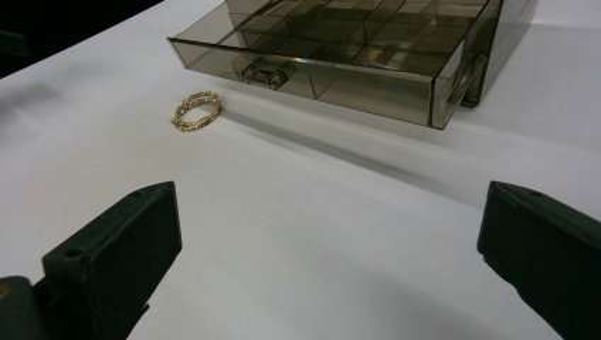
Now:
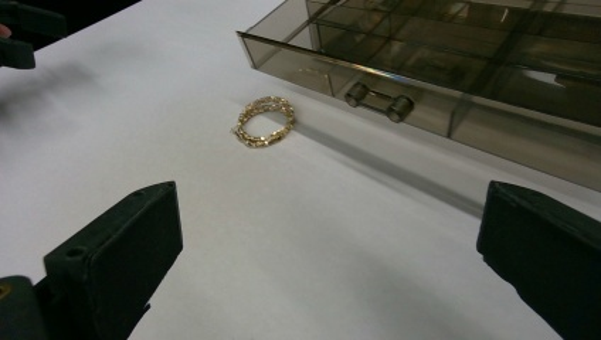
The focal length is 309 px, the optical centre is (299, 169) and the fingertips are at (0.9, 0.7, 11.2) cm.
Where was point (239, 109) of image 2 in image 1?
[177, 104]
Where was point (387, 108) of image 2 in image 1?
[268, 79]
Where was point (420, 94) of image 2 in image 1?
[290, 68]
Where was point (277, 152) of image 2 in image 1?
[204, 133]
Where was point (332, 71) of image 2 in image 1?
[236, 59]
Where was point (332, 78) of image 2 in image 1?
[235, 65]
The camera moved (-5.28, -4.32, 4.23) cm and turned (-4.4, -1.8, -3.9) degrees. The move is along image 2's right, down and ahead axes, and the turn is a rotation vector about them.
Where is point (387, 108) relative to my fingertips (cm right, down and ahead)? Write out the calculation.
Match in image 1: (268, 79)
Lens distortion: small
Corrected for the turn = (268, 79) rotated by (4.4, 1.8, 3.9) degrees = (284, 51)
Disparity in x = 284 - 387 = -103 px
Pixels from centre = 284 - 299 = -15 px
Depth = (focal length * move right - pixels from centre * move ahead) / disparity = (309 * (-5.28) - (-15) * 4.23) / (-103) = (-1631.52 - (-63.45)) / (-103) = -1568.07 / (-103) = 15.2 cm
Right of the camera = (x - centre x) * depth / focal length = (387 - 299) * 15.2 / 309 = 4.3 cm
Down from the camera = (y - centre y) * depth / focal length = (108 - 169) * 15.2 / 309 = -3.0 cm
Offset = (right, down, depth) - fingertips = (4.3, -3.0, 15.2) - (0.9, 0.7, 11.2) = (3.4, -3.7, 4.0) cm
Would closing now pinch that exact spot? no
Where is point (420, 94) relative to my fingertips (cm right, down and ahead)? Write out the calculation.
Match in image 1: (290, 68)
Lens distortion: small
Corrected for the turn = (290, 68) rotated by (4.4, 1.8, 3.9) degrees = (307, 41)
Disparity in x = 307 - 420 = -113 px
Pixels from centre = 307 - 299 = 8 px
Depth = (focal length * move right - pixels from centre * move ahead) / disparity = (309 * (-5.28) - 8 * 4.23) / (-113) = (-1631.52 - 33.84) / (-113) = -1665.36 / (-113) = 14.7 cm
Right of the camera = (x - centre x) * depth / focal length = (420 - 299) * 14.7 / 309 = 5.8 cm
Down from the camera = (y - centre y) * depth / focal length = (94 - 169) * 14.7 / 309 = -3.6 cm
Offset = (right, down, depth) - fingertips = (5.8, -3.6, 14.7) - (0.9, 0.7, 11.2) = (4.9, -4.3, 3.5) cm
Would closing now pinch that exact spot? no
